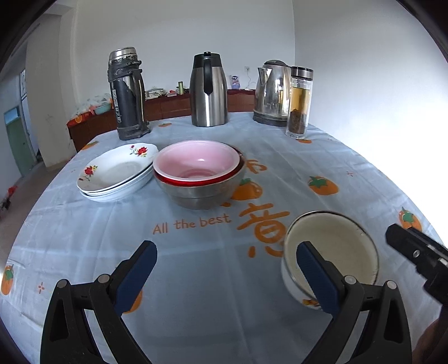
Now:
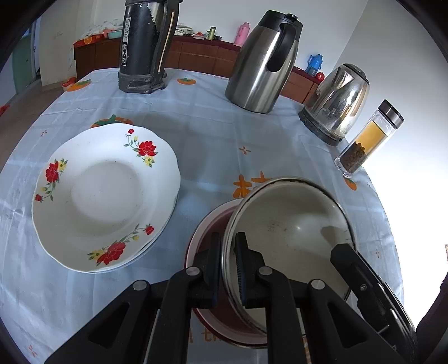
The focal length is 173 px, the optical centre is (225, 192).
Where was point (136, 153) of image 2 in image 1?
[137, 155]
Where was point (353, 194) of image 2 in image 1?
[307, 145]
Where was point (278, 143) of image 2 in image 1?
[231, 135]
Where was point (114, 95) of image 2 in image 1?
[118, 143]
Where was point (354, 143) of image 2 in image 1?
[290, 111]
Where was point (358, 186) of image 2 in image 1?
[313, 141]
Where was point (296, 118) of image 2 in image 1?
[250, 120]
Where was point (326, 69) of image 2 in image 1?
hidden
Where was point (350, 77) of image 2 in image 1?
[269, 70]
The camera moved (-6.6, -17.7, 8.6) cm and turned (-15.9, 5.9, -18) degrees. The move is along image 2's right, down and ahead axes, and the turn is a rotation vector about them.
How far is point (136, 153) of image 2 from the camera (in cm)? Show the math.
Same point in image 1: (137, 155)
Lens distortion: too large to triangulate
Estimated depth ≈ 18.2 cm
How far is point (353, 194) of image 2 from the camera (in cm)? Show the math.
Same point in image 1: (307, 145)
Lens distortion: too large to triangulate
Estimated depth ≈ 31.7 cm
